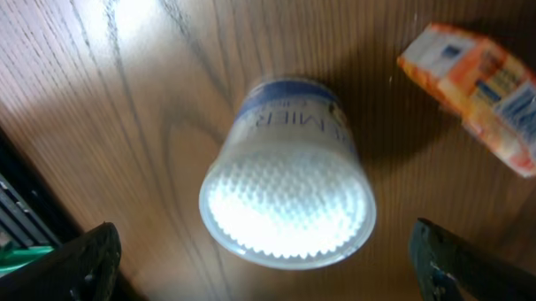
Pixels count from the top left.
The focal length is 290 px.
To land the fingertips on the orange box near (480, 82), translate the gripper 9cm right, 4cm up and 4cm forward.
